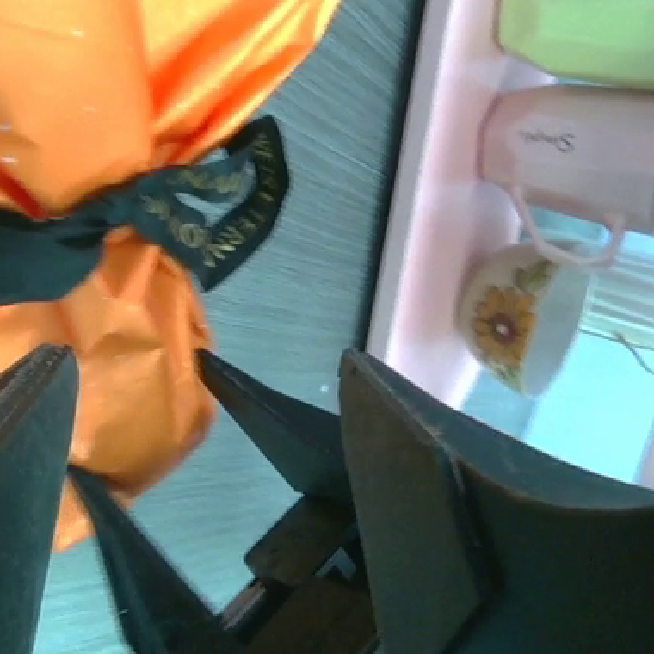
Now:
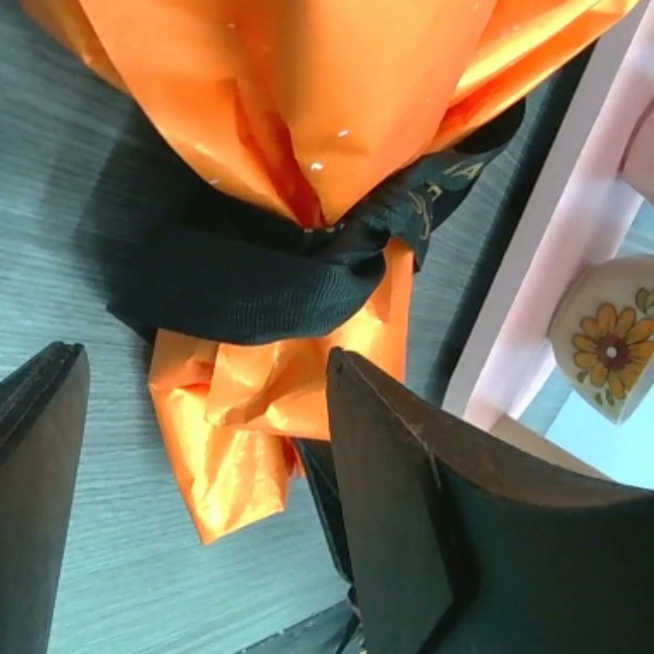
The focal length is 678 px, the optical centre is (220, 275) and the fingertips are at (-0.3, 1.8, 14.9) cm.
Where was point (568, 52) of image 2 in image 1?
[277, 76]
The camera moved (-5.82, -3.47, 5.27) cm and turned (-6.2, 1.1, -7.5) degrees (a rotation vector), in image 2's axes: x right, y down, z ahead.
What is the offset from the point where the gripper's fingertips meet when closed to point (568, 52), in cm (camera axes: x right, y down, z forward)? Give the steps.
In image 1: (277, 76)
Lens distortion: small
Corrected for the turn = (277, 76) rotated by (6.2, -1.1, 7.5) degrees = (297, 3)
Parallax in x = 297 - 568 = -271 px
Pixels from centre = 297 - 220 = 77 px
Depth = (focal length · move right - pixels from centre · move ahead) / parallax = (678 · (-5.82) - 77 · 5.27) / (-271) = (-3945.96 - 405.79) / (-271) = -4351.75 / (-271) = 16.1 cm
Right of the camera ≈ 8.4 cm
Down from the camera ≈ -5.4 cm
From the fingertips = (right, down, depth) - fingertips = (8.4, -5.4, 16.1) - (-0.3, 1.8, 14.9) = (8.7, -7.2, 1.2) cm
Between the fingers? no
